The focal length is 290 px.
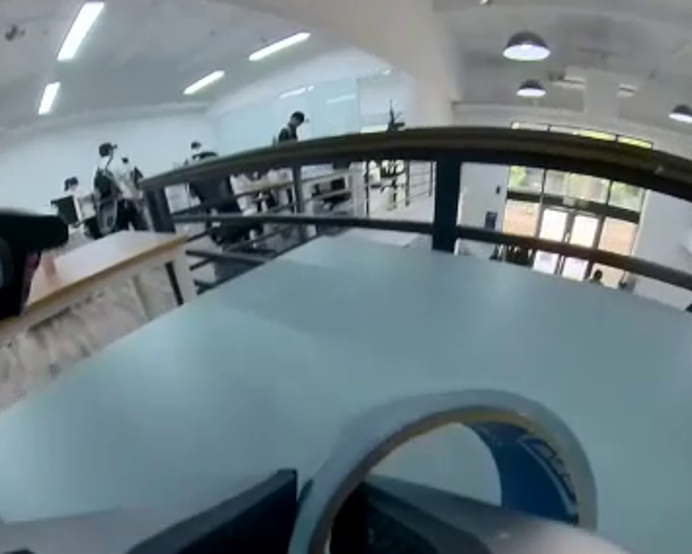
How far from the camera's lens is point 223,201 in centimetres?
236.4

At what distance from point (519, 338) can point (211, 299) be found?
19.82 inches

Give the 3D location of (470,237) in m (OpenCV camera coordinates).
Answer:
(0.305, -0.102, 0.711)

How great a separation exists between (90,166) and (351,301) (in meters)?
5.620

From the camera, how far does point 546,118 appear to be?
5259mm

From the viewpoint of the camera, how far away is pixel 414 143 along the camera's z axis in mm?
655

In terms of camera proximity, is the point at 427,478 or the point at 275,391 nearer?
the point at 427,478

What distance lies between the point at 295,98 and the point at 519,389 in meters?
5.710

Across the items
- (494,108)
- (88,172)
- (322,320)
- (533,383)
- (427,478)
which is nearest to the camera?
(427,478)

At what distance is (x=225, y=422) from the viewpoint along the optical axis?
25.1 cm

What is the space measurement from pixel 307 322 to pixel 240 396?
0.518 feet

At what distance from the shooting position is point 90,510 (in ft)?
0.478

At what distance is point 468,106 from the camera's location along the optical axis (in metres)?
5.741

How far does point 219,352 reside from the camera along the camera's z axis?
1.175ft

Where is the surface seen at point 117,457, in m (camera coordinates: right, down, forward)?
(-0.219, 0.169, 0.200)

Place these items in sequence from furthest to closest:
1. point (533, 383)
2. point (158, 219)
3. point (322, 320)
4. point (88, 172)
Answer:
point (88, 172) → point (158, 219) → point (322, 320) → point (533, 383)

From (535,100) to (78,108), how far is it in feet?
26.617

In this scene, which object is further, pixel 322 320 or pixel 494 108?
pixel 494 108

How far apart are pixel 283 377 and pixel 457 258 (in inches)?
18.53

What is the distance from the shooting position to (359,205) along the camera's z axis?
12.977 feet

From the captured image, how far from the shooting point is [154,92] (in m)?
4.224

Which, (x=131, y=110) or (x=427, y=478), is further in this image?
(x=131, y=110)

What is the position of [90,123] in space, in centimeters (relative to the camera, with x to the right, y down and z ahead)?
(-397.6, -266.1, 356.8)
